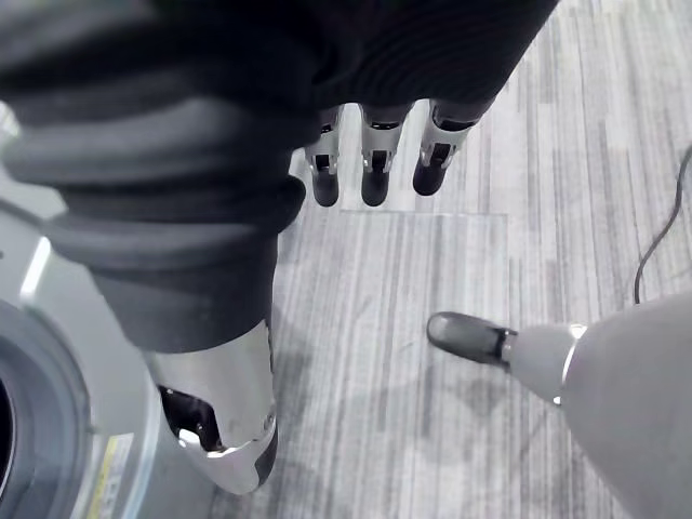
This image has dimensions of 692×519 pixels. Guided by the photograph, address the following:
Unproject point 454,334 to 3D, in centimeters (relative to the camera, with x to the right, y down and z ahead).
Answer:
(19.4, 10.4, 54.2)

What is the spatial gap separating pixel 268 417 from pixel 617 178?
745 mm

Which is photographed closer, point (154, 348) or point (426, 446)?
point (154, 348)

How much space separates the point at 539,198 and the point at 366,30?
2.146 ft

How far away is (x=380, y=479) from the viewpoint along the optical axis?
1.632ft

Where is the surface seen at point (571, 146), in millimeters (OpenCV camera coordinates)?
(439, -237, 612)

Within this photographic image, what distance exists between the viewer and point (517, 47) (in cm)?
7.2

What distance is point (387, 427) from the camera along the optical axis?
51.8 cm

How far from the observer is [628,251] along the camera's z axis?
0.540m

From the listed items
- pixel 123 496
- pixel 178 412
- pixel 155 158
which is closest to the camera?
pixel 155 158

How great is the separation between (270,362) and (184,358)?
21 mm

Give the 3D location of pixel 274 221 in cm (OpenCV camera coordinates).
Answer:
(-1.2, -1.0, 6.1)

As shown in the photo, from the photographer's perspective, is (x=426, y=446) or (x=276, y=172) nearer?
(x=276, y=172)

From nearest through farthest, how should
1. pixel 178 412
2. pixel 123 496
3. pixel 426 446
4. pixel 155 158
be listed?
pixel 155 158
pixel 178 412
pixel 123 496
pixel 426 446

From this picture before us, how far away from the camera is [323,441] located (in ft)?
1.727

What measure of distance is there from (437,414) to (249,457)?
50.0cm

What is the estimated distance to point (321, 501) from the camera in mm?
501

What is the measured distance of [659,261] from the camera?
526 mm

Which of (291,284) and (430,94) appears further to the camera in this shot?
(291,284)

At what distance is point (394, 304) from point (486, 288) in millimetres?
159

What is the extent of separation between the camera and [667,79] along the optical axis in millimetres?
611

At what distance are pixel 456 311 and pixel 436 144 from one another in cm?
46.4

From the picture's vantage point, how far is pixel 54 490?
1.005 ft
